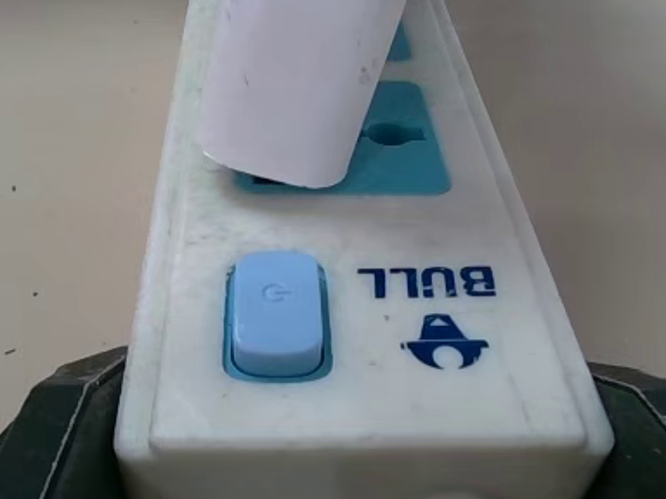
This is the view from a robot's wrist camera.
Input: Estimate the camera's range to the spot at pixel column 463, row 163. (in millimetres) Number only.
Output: 108
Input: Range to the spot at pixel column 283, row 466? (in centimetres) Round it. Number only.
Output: 7
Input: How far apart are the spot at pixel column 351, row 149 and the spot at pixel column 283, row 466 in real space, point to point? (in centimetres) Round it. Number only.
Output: 5
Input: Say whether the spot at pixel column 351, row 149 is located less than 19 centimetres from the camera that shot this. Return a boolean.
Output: True
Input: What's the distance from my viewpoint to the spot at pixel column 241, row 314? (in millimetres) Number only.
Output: 79
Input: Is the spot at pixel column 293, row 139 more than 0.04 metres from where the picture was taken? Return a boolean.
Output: True
